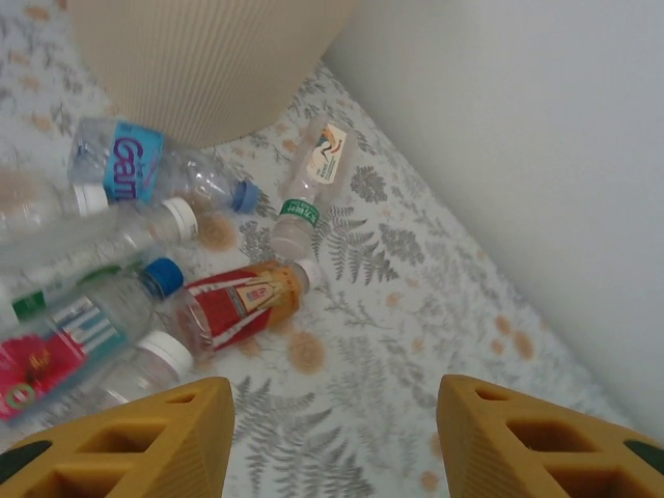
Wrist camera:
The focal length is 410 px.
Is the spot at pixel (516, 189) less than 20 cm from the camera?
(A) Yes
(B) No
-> B
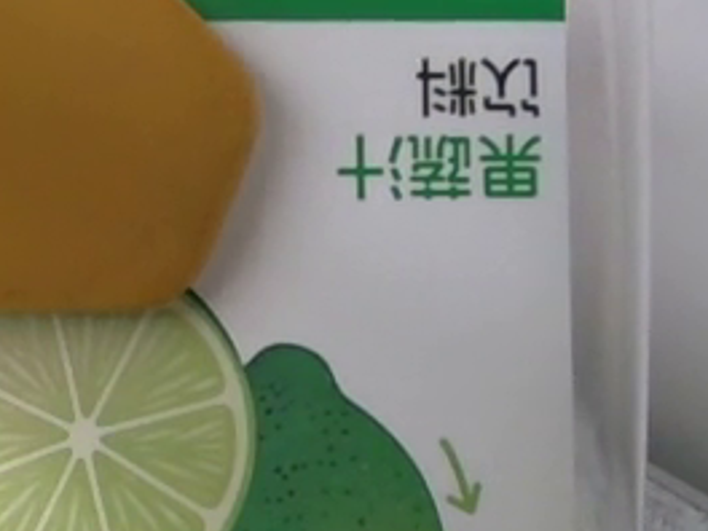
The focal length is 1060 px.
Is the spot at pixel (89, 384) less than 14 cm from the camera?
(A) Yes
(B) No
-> A
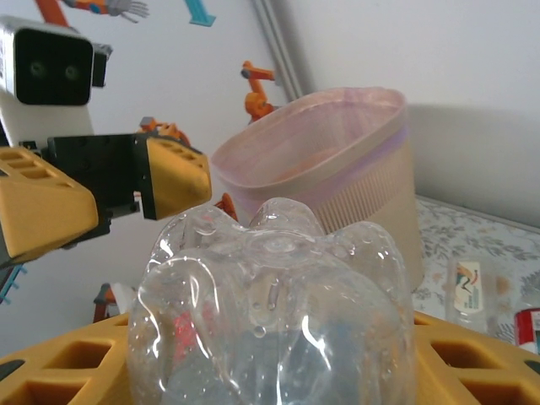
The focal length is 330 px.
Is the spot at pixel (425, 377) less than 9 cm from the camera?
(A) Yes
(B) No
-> A
